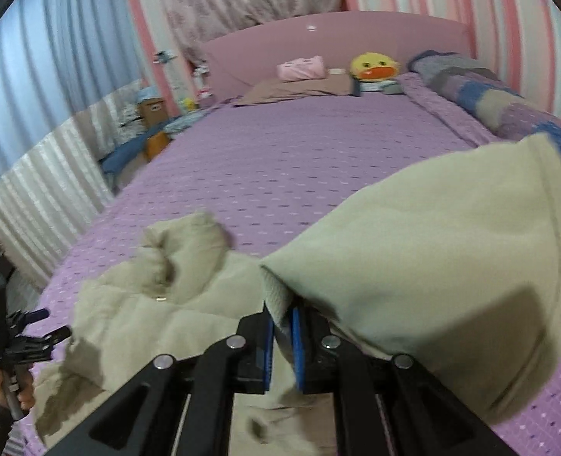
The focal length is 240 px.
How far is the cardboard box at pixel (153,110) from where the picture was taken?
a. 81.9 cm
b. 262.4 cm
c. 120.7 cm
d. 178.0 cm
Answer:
d
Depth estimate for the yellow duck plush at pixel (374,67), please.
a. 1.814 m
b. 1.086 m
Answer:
b
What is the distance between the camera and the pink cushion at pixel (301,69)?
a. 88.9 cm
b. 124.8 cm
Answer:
b
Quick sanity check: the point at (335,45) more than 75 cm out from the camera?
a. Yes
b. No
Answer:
a
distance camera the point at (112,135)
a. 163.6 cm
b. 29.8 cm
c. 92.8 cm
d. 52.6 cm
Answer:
a
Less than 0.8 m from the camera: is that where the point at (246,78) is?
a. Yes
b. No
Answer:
b
